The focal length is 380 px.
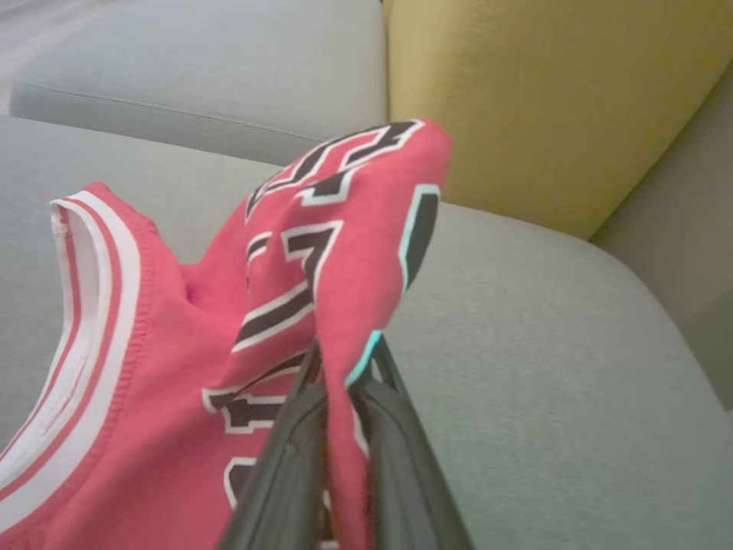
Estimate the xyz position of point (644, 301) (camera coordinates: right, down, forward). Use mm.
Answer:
(296, 29, 411)

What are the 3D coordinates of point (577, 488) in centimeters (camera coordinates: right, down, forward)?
(12.8, 12.9, 22.1)

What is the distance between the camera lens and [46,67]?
517 mm

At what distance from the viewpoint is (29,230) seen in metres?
0.252

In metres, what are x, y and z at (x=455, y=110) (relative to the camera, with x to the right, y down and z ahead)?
(0.105, -0.195, 0.470)

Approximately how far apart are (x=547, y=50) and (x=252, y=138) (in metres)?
0.373

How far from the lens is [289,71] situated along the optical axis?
2.074 feet

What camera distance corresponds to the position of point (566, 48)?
0.409 metres

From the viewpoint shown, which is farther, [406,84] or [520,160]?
[406,84]

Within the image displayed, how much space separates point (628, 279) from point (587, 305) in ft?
0.412

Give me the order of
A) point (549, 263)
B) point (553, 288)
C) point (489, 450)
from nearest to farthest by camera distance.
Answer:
point (489, 450), point (553, 288), point (549, 263)

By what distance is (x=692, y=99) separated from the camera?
1.445 feet

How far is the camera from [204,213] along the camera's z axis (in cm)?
30.7

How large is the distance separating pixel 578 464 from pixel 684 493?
0.248 feet

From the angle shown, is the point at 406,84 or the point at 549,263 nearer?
the point at 549,263

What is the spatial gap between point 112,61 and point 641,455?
76.1 centimetres

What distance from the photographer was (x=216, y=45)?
0.625 meters

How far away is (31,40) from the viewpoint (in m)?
1.373

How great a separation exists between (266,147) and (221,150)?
0.064 m

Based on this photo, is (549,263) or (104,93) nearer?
(549,263)

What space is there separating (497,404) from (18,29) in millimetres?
2171

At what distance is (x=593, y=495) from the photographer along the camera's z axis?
220mm

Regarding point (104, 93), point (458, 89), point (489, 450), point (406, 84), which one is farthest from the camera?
point (406, 84)
